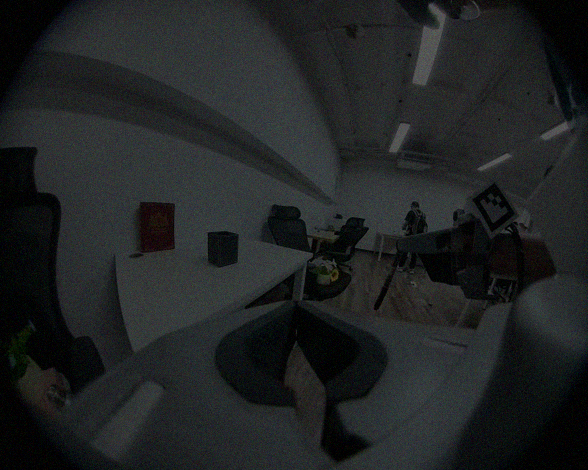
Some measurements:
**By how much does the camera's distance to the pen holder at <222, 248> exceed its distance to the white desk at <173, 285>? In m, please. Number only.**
0.17

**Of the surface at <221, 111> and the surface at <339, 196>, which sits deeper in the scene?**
surface at <339, 196>

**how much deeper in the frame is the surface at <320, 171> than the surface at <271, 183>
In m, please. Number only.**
0.96

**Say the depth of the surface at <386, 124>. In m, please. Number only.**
2.38

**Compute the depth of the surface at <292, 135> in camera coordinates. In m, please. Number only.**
1.27

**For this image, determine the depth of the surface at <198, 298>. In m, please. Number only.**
0.28

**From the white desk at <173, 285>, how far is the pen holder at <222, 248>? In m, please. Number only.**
0.20

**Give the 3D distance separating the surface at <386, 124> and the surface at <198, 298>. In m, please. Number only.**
4.14

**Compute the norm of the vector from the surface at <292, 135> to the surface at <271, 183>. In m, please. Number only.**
0.56

